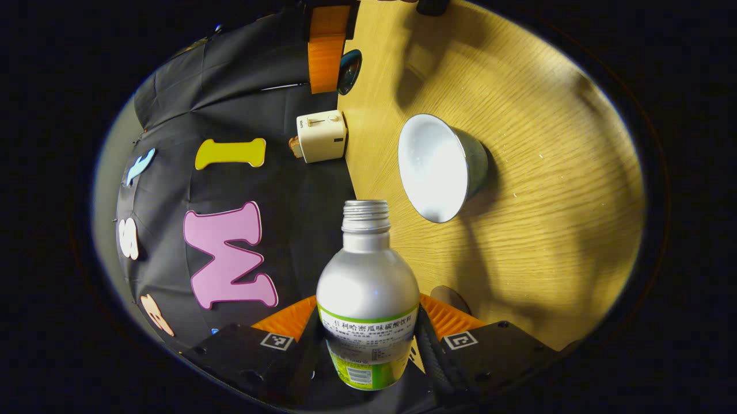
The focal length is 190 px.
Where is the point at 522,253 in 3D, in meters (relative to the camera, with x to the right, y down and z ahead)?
(0.095, 0.031, 0.080)

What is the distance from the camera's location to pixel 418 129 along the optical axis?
96mm

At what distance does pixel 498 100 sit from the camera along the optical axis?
0.207 ft

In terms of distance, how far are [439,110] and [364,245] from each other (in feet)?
0.409

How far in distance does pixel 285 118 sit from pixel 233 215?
0.424 meters

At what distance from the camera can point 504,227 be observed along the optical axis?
0.307ft

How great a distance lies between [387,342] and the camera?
0.238 ft

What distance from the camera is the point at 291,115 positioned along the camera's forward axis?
551mm

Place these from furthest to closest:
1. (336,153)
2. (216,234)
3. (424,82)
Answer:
(336,153) → (216,234) → (424,82)

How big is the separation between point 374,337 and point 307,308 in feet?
0.171

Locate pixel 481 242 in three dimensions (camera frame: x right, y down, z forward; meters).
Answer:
(0.086, 0.028, 0.118)

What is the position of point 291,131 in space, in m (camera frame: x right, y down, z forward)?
(-0.277, -0.319, 0.569)

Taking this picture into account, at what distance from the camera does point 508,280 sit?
0.305 ft

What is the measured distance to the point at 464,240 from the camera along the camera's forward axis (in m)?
0.139

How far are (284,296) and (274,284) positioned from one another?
0.047 meters

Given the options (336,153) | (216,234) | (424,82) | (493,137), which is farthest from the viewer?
(336,153)

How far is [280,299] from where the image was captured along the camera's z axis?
39.4cm

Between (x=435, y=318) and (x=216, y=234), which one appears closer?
(x=435, y=318)

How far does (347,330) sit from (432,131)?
5.11 inches

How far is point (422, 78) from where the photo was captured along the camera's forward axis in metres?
0.112

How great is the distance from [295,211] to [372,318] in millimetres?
490

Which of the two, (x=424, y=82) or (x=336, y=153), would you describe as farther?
(x=336, y=153)
